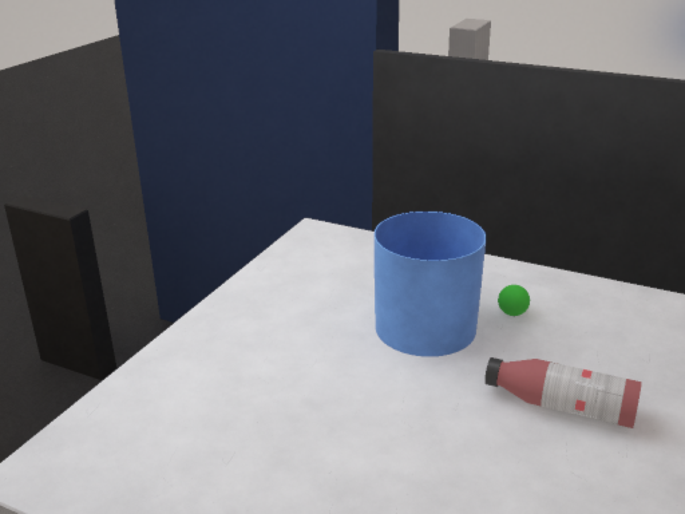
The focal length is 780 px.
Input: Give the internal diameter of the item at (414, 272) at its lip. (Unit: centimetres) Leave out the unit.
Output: 13
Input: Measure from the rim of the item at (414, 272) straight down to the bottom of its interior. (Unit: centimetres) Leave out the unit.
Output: 12
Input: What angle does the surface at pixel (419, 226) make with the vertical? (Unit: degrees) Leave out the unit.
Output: 0
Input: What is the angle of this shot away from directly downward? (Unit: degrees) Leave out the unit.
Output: 62
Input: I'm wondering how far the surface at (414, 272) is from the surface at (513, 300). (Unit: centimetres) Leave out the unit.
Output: 17
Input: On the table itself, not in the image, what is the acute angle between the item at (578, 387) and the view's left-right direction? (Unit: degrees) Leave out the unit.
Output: 23
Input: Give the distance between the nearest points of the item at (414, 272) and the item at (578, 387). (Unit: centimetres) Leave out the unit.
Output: 6
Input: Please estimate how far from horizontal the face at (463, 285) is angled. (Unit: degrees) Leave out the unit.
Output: 89
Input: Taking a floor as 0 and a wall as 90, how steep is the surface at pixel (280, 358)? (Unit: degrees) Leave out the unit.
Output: 0
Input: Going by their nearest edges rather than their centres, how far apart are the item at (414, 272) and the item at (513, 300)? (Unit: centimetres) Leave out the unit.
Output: 3
